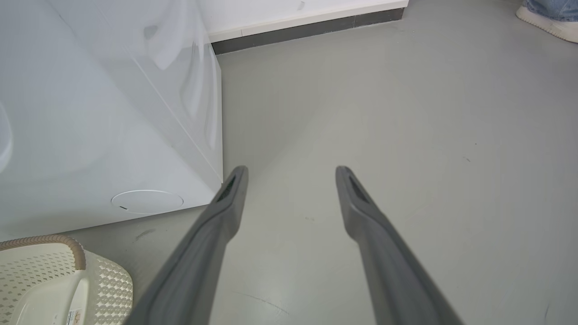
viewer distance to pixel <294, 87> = 66.8 centimeters
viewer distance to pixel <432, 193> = 45.3 centimeters
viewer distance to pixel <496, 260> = 37.7 centimeters
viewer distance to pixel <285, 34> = 78.3 centimeters
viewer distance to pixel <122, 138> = 25.9 centimeters
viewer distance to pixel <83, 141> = 25.2 centimeters
